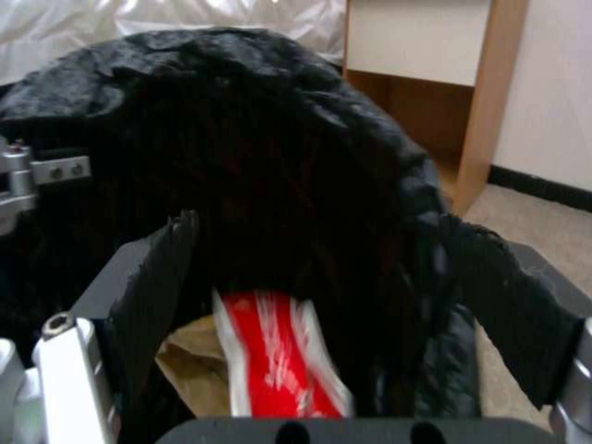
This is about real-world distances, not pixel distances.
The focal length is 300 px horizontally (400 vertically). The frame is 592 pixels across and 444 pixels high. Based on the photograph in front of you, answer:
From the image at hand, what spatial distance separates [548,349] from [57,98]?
23.9cm

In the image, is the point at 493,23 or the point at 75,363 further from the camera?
the point at 493,23

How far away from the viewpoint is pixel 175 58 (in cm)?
18.7

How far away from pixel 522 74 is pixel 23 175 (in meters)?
1.13

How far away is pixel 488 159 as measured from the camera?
934 mm

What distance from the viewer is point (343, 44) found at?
92.9cm

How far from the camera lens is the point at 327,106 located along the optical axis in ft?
0.56

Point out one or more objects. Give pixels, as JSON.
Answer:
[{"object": "tan crumpled paper bag", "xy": [187, 363]}, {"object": "flat red-and-white wrapper", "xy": [277, 357]}]

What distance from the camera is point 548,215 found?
856mm

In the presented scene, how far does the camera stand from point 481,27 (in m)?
0.66

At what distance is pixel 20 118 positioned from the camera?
0.17 meters

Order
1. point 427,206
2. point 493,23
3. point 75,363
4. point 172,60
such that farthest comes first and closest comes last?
1. point 493,23
2. point 172,60
3. point 427,206
4. point 75,363

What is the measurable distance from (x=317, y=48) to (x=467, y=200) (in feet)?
1.79

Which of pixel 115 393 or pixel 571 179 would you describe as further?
pixel 571 179

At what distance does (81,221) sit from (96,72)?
0.08 meters

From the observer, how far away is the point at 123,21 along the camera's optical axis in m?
0.52

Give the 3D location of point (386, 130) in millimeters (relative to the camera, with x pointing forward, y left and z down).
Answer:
(158, -48, -37)

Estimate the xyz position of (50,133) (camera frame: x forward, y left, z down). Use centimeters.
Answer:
(17.5, 14.3, -4.0)
